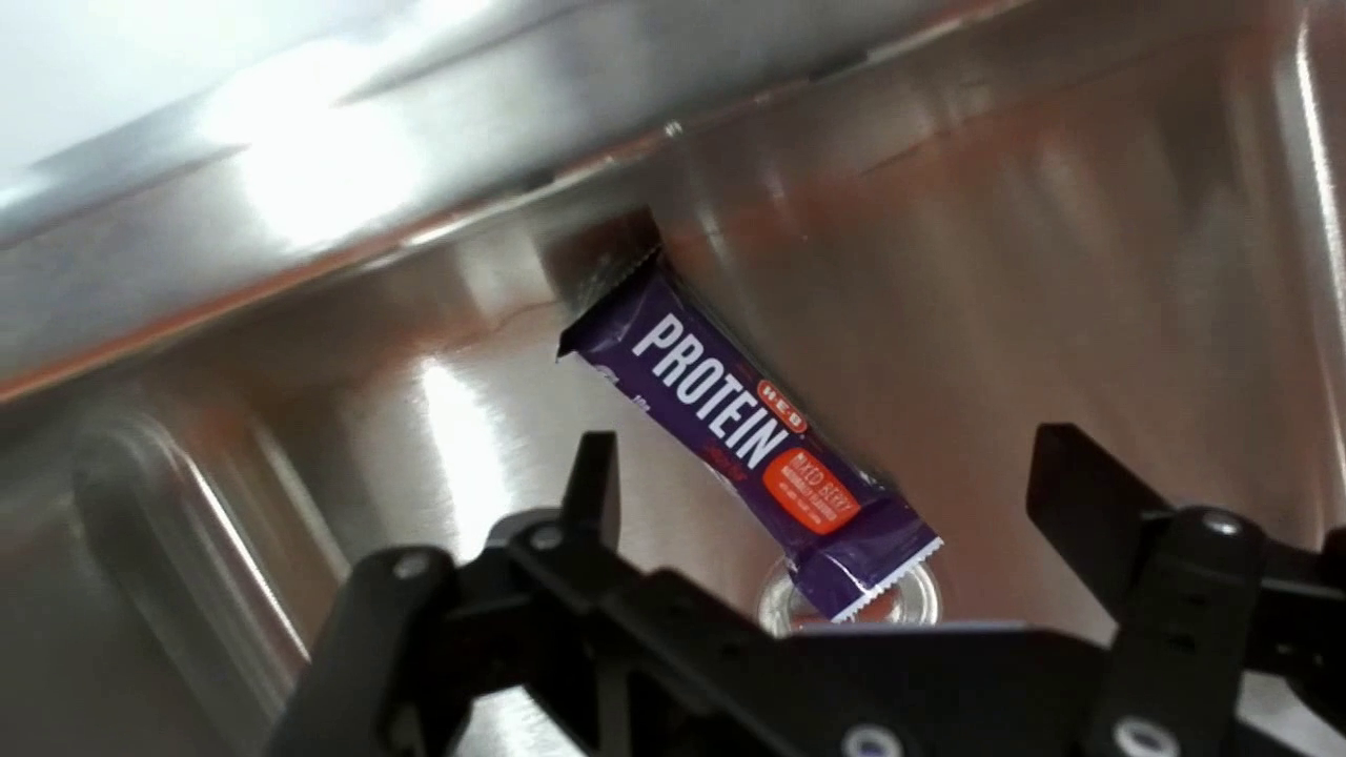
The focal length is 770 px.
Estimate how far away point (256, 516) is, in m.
0.25
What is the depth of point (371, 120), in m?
0.13
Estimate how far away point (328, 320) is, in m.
0.25
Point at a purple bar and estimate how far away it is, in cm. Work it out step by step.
Position in the image: (853, 534)
Endpoints: (603, 297), (891, 584)
Size in pixels = sqrt((891 - 603)^2 + (584 - 297)^2) = 407 px
Physical size ≈ 13.7 cm
Depth = focal length * physical size / size in pixels = 770 * 13.7 / 407 = 25.9 cm
